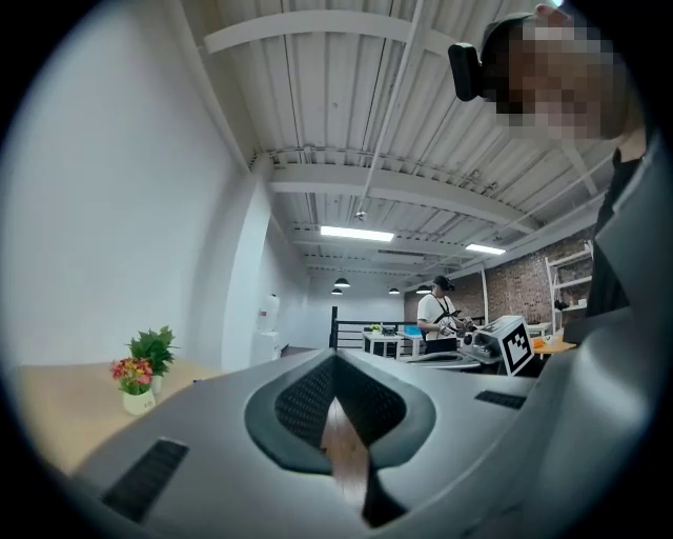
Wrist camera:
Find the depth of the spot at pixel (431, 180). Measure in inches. 91.3 in
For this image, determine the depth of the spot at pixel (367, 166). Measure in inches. 90.4 in
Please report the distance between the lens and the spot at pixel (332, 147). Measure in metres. 1.978 m
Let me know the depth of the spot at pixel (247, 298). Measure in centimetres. 175.1 cm
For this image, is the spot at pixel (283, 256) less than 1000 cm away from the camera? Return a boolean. true
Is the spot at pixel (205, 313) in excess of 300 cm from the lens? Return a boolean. false
